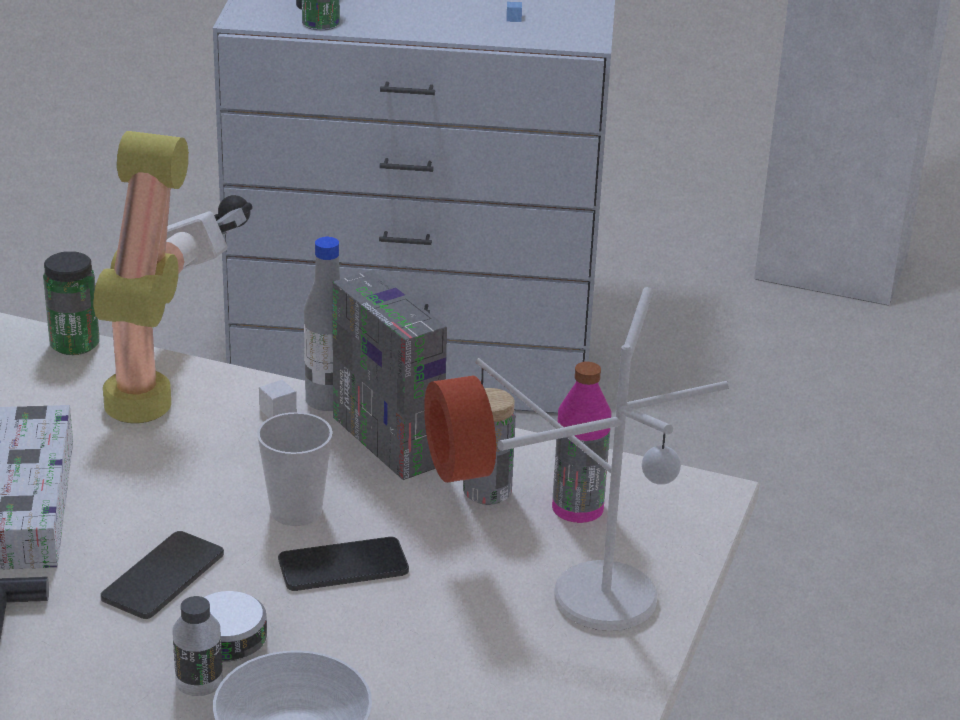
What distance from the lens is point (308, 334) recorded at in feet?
8.067

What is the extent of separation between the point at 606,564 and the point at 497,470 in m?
0.214

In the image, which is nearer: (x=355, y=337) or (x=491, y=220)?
(x=355, y=337)

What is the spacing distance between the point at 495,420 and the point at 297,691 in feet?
1.399

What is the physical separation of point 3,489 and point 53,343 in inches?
15.60

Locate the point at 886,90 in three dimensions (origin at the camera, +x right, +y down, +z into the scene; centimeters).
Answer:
(91.6, -60.7, 436.7)

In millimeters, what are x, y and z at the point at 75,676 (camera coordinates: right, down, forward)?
(-428, 335, 2051)

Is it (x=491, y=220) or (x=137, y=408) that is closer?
(x=137, y=408)

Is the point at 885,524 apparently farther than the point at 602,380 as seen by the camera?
No

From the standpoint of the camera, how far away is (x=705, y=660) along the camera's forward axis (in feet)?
11.468

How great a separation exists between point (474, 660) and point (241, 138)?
6.592 ft

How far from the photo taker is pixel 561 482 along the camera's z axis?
2.298m

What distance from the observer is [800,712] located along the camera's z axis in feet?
11.105

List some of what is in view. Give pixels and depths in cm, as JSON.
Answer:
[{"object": "jar", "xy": [70, 303], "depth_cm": 255.5}, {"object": "ball", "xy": [661, 465], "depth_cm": 195.5}]

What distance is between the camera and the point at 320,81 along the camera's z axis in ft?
12.502

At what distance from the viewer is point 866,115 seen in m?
4.412

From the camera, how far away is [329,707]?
6.595ft

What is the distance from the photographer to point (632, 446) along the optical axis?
4079 millimetres
